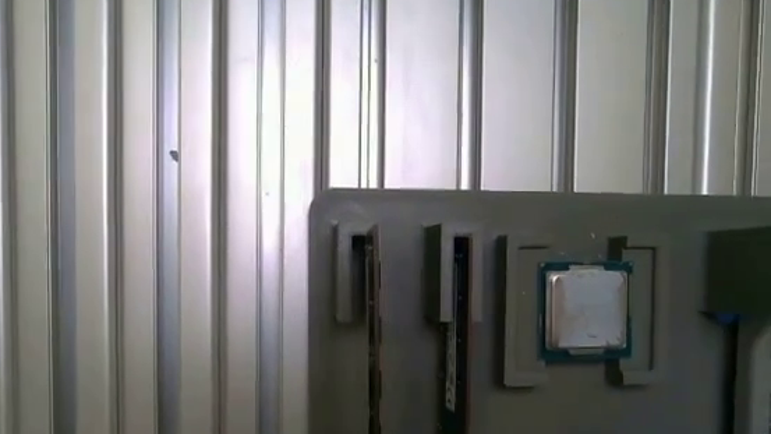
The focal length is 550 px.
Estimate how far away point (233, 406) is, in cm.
21.6
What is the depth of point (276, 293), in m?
0.216
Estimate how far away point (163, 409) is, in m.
0.215
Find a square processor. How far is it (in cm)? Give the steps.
Location: (586, 318)
Endpoints: (585, 264), (585, 359)
Apparent span = 359 − 264 = 95 px
Actual span ≈ 3.6 cm
Distance = focal length × actual span / apparent span = 550 × 3.6 / 95 = 20.8 cm
